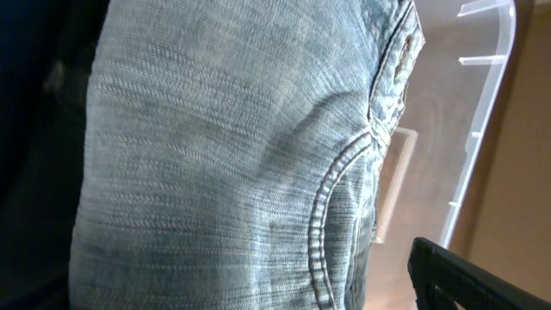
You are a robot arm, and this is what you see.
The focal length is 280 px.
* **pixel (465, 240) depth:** 66 cm
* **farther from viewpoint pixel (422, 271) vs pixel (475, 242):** Pixel (475, 242)
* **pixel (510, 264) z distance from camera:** 60 cm
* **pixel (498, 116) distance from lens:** 65 cm
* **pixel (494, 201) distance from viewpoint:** 64 cm
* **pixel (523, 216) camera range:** 60 cm
